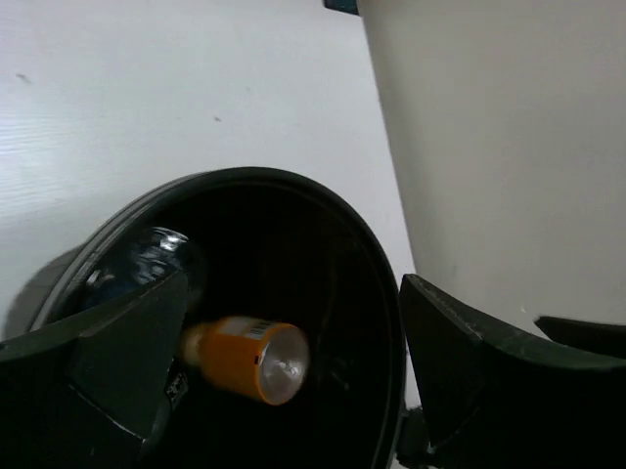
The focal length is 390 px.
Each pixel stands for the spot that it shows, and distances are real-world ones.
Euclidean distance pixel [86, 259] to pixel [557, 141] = 71 centimetres.
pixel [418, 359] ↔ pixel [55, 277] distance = 36 centimetres.
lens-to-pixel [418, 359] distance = 13 centimetres.
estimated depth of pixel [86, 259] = 15 centimetres.
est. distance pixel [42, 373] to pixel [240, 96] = 50 centimetres.
